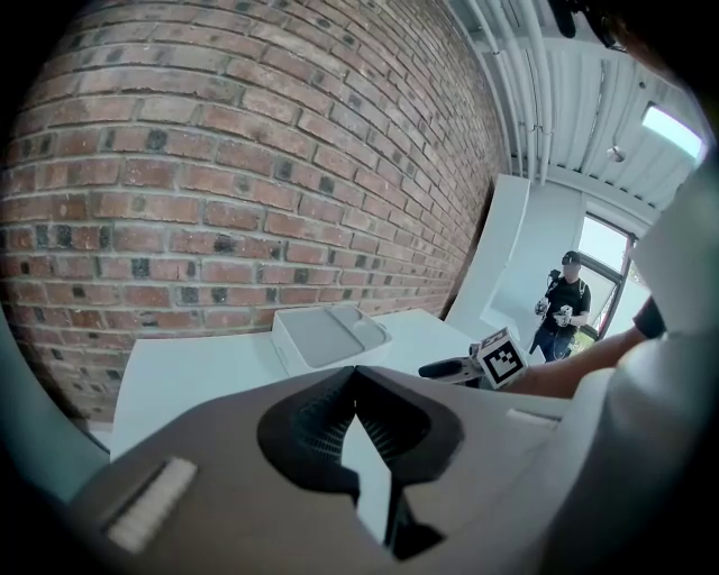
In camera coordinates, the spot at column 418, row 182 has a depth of 0.56 metres.
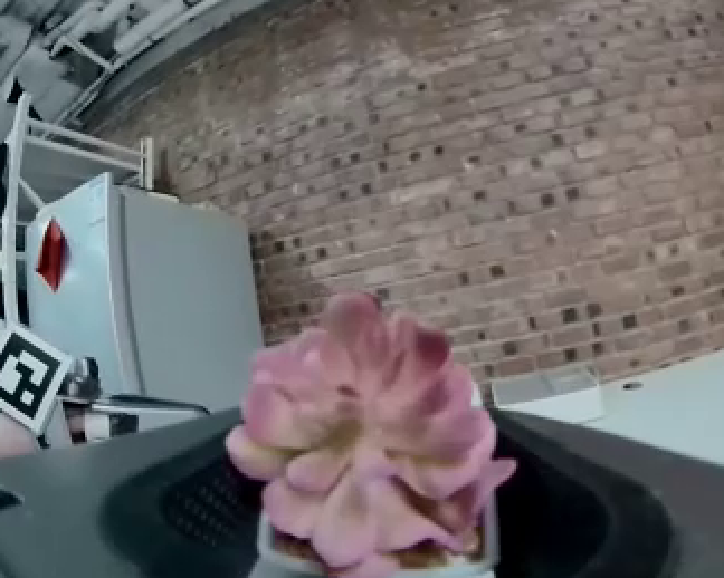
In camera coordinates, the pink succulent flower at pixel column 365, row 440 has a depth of 0.07 metres.
